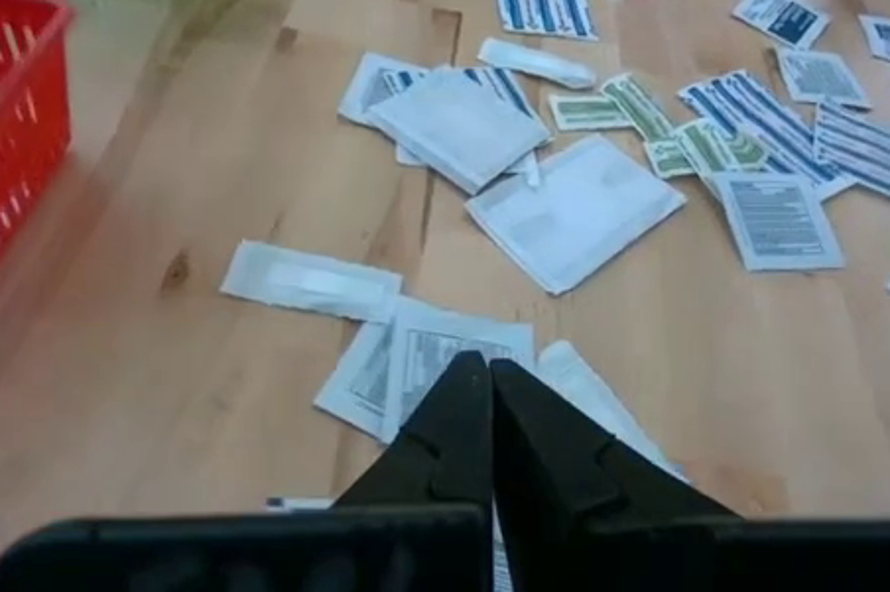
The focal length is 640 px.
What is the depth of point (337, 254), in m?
0.236
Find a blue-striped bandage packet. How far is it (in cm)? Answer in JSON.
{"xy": [879, 156], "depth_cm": 32.0}
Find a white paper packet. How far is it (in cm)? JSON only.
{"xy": [284, 278], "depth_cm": 22.7}
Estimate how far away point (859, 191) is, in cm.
30.3
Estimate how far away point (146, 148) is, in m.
0.254
